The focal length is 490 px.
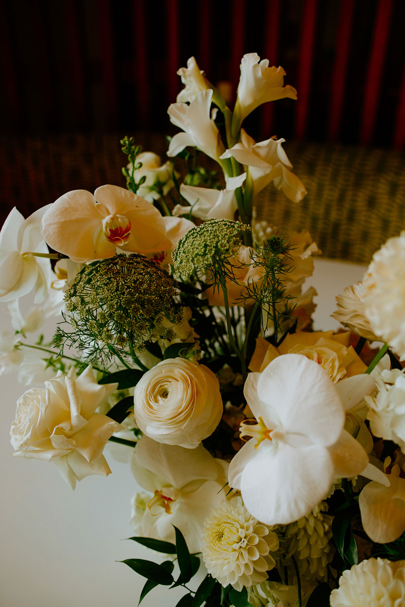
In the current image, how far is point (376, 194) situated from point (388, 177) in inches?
2.3

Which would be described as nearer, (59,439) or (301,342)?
(59,439)

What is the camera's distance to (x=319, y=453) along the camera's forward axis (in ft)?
0.93

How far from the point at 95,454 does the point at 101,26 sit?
5.91ft

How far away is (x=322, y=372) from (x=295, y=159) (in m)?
1.40

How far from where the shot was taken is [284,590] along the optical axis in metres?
0.39

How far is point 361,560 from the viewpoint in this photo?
407 mm

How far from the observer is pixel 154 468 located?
1.47ft

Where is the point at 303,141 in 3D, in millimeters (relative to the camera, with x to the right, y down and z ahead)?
(349, -561, 1688)

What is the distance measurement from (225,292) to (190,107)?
20cm

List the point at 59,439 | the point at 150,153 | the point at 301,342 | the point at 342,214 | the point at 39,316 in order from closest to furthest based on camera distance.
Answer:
the point at 59,439 < the point at 301,342 < the point at 39,316 < the point at 150,153 < the point at 342,214

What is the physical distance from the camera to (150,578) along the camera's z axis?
1.37ft

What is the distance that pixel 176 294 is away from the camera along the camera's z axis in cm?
39

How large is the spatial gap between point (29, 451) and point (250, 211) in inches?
12.0

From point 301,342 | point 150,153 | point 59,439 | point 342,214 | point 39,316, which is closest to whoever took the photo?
point 59,439

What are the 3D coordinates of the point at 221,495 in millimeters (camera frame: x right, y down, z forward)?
(17, 174, 442)

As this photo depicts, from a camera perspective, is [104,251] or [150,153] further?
[150,153]

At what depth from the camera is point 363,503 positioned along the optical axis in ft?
1.12

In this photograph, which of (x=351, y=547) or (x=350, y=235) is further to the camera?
(x=350, y=235)

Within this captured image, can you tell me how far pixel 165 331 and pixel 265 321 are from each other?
0.12 meters

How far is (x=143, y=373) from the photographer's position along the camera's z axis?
44 centimetres

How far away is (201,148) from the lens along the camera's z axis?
49 centimetres

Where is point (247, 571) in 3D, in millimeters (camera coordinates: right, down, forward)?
(33, 199, 362)
